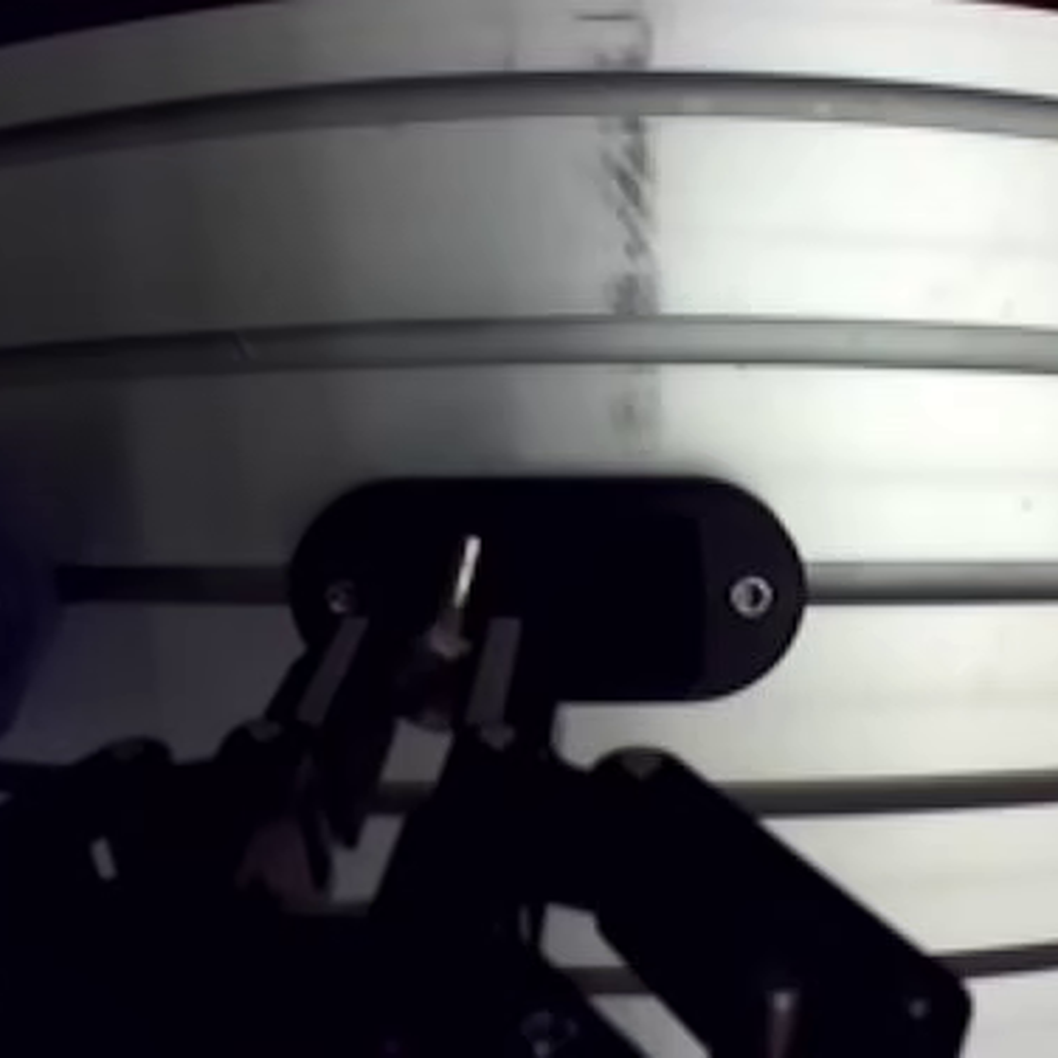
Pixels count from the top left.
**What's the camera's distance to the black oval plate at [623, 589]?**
21.1 cm

